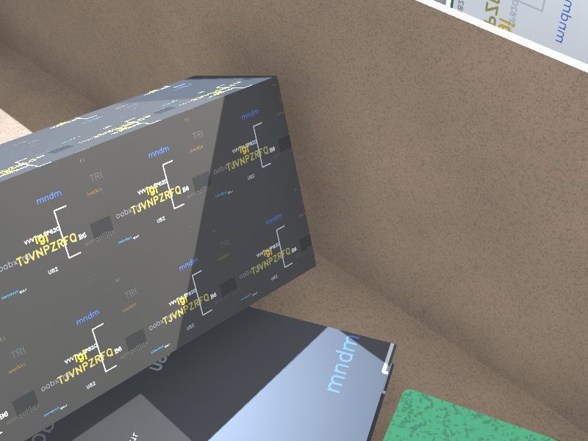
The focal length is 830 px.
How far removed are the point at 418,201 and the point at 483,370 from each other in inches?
3.52

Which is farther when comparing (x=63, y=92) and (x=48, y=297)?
(x=63, y=92)

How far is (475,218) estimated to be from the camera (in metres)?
0.35

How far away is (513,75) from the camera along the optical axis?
297mm

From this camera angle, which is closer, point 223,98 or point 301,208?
point 223,98

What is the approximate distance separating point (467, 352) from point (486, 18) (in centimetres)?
15.7

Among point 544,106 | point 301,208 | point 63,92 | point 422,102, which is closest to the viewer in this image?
point 544,106

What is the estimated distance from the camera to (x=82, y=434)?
349 mm

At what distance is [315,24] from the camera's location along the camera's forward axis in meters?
0.36

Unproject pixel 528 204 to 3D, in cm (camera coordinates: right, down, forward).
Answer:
(9.1, -0.6, 32.4)

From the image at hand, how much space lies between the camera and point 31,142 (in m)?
0.34

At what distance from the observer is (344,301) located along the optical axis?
42.4 centimetres

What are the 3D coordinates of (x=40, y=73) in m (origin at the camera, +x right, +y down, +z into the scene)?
(-0.177, -0.103, 0.580)

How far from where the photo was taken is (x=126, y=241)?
1.088 ft

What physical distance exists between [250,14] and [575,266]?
0.18m

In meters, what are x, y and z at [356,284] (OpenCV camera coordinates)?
(0.032, 0.033, 0.433)

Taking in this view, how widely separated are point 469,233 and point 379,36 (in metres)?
0.09

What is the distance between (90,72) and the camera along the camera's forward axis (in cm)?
53.4

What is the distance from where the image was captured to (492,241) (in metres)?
0.35

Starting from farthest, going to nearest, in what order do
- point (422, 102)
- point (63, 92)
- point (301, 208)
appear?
point (63, 92)
point (301, 208)
point (422, 102)

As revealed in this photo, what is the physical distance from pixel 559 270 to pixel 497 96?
75 millimetres

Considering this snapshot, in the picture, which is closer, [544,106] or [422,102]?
[544,106]

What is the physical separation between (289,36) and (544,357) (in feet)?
0.60
